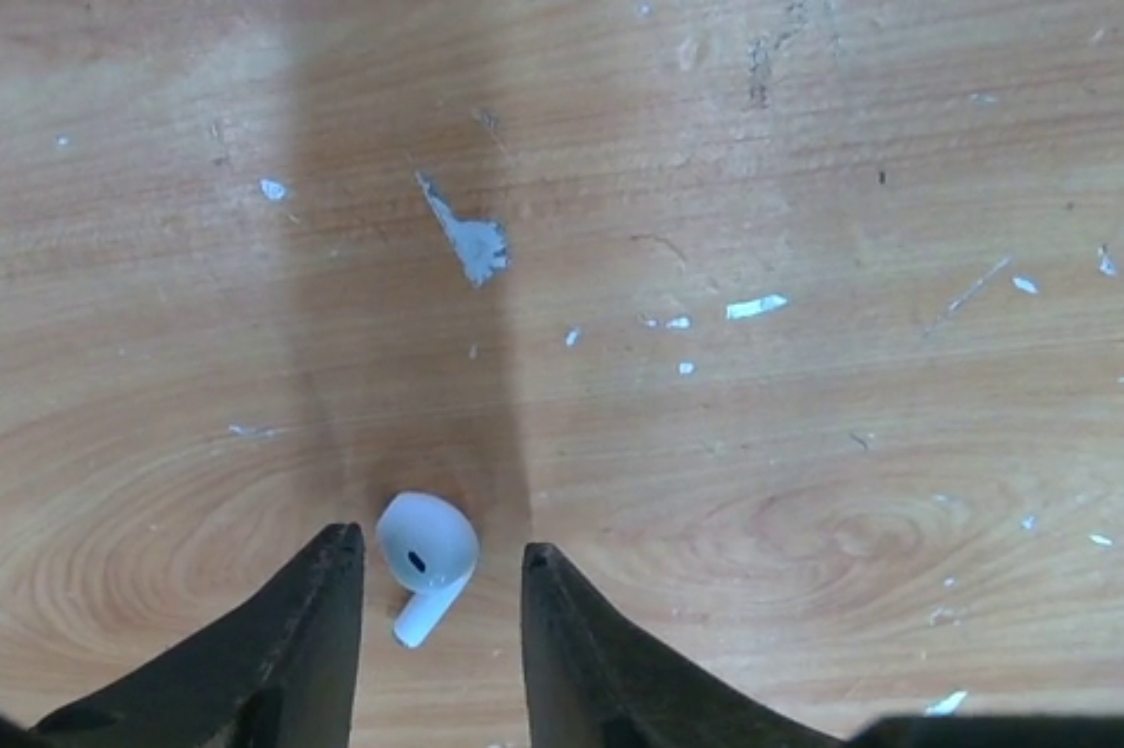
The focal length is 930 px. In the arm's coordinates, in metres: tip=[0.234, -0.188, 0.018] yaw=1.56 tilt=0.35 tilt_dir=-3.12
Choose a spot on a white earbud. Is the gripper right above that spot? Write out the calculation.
White earbud: pixel (428, 541)
Spot straight below the gripper: (435, 554)
Offset right in the image ≈ -0.001 m
Offset up in the image ≈ 0.002 m
Image right, in the arm's axes = (cos(yaw), sin(yaw)) = (cos(1.56), sin(1.56)) = (0.011, 1.000)
Image up, in the arm's axes = (-sin(yaw), cos(yaw)) = (-1.000, 0.011)
Move = offset right × image right + offset up × image up = -0.001 × (0.011, 1.000) + 0.002 × (-1.000, 0.011) = (-0.002, -0.001) m
Goal = tip + move = (0.234, -0.188) + (-0.002, -0.001) = (0.232, -0.189) m
Length of the move = √((-0.002)² + (-0.001)²) = 0.002 m
Lined up (within 0.02 m)? 0.002 < 0.02, so yes
